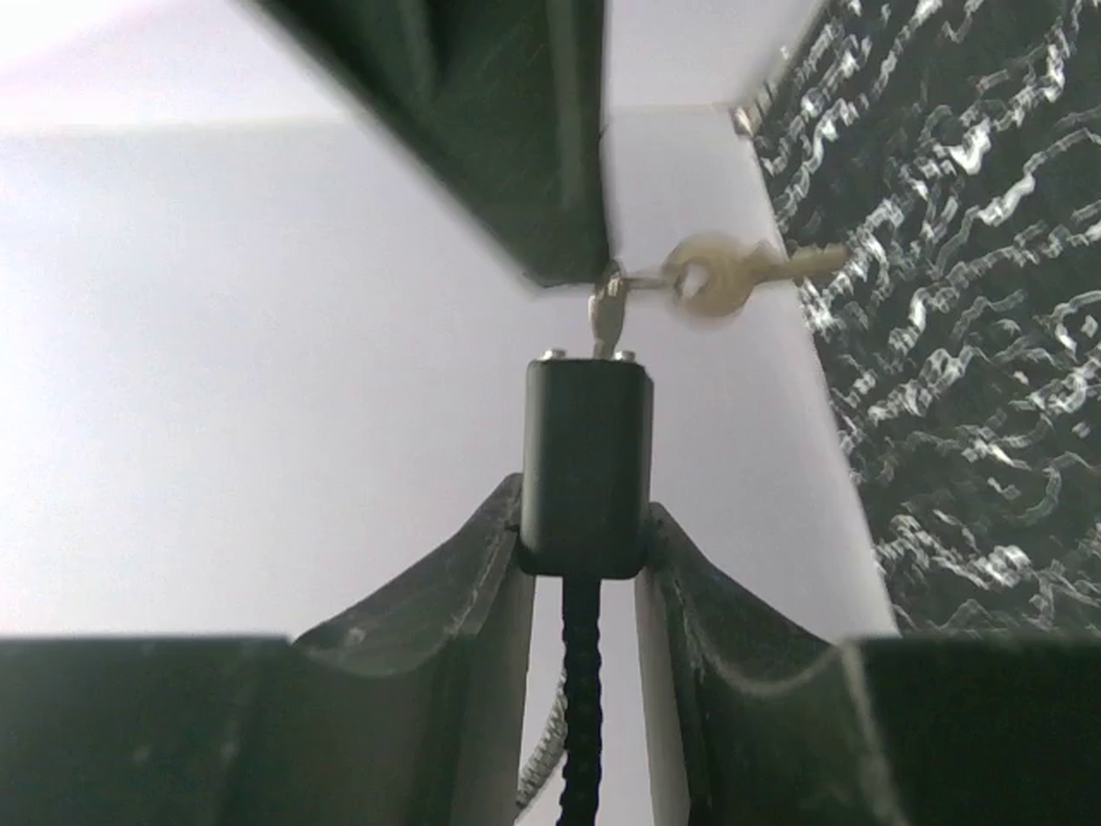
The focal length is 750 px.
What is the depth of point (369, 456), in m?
0.727
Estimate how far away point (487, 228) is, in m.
0.111
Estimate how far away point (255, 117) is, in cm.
80.6
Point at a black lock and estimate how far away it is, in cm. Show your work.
Location: (590, 394)
Edge pixels: (581, 576), (591, 360)
Size in pixels = √((591 - 581)² + (576 - 360)²) = 216 px
True size ≈ 3.0 cm
Distance from the camera = focal length · true size / size in pixels = 750 · 3.0 / 216 = 10.4 cm
